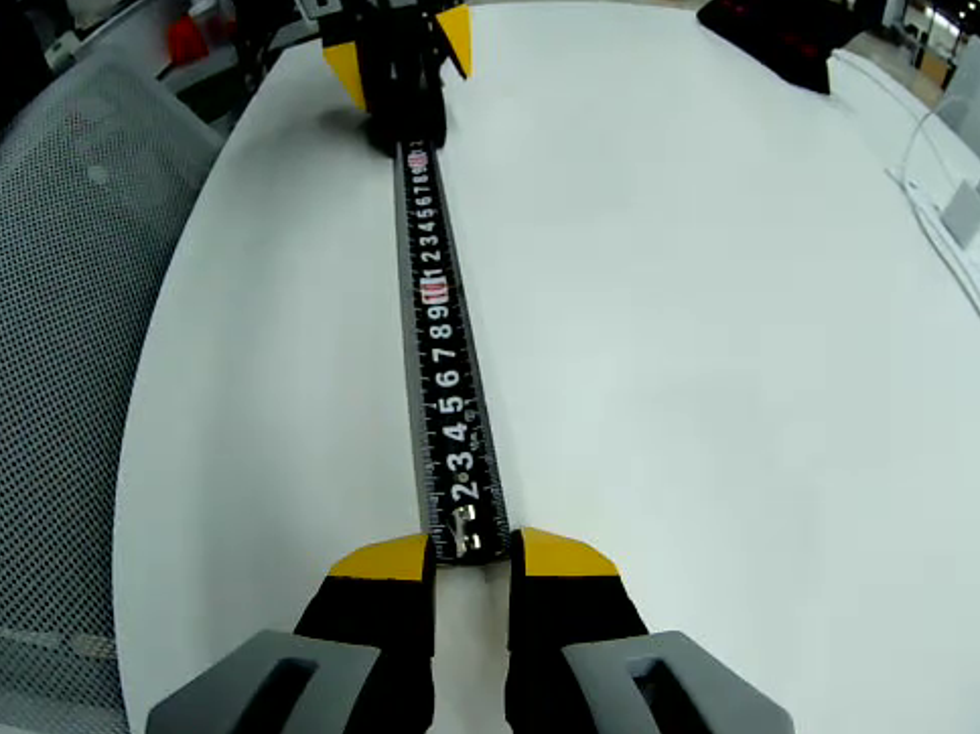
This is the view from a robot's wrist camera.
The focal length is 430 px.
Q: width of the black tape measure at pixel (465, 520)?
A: Approximately 2.4 centimeters.
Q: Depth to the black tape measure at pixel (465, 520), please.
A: Approximately 11.8 centimeters.
